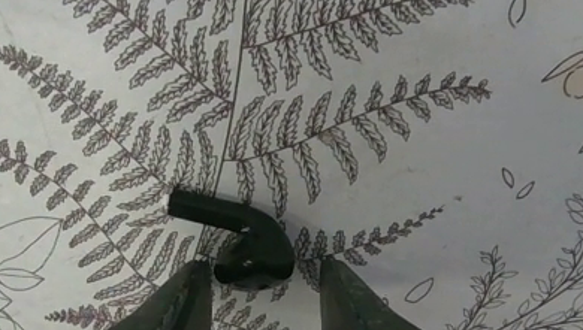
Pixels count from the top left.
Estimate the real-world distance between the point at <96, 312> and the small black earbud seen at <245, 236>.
4.5 cm
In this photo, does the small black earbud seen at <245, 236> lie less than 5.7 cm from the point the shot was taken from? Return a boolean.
False
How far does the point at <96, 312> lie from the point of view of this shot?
15.5 cm
